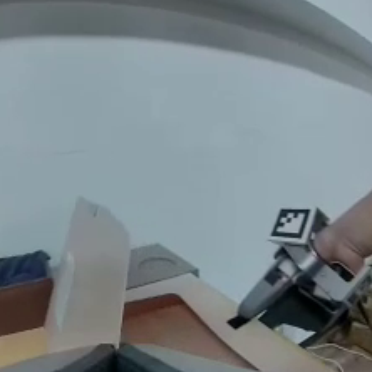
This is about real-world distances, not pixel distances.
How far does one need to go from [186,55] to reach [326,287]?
2.101 feet

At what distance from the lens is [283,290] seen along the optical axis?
0.341 meters

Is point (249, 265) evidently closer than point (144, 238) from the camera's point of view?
No

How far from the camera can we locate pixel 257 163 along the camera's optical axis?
2.801ft

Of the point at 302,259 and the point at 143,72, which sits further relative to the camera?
the point at 143,72

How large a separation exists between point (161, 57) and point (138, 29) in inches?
3.76

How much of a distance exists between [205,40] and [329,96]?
67.7cm

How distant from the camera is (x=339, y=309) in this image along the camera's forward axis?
0.334 m

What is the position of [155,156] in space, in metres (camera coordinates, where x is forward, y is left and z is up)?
(0.653, 0.077, 0.076)

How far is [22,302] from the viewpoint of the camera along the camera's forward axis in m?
0.338

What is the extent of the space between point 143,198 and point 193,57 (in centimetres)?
42.1

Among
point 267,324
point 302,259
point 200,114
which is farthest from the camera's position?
point 200,114

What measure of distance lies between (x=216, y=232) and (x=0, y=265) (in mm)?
600

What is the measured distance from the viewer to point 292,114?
94.7cm

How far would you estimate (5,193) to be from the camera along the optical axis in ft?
1.507

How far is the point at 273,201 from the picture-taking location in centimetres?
91.4

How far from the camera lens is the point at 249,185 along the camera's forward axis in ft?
2.752

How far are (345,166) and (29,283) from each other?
137.0 cm

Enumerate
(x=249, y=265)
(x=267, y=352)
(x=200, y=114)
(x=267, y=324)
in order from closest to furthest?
(x=267, y=352), (x=267, y=324), (x=200, y=114), (x=249, y=265)

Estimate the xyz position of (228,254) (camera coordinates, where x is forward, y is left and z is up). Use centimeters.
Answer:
(81.5, -14.2, -21.5)

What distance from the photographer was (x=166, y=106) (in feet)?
2.184

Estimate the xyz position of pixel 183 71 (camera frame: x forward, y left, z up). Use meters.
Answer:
(0.689, -0.003, 0.314)

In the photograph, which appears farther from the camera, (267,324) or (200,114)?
(200,114)
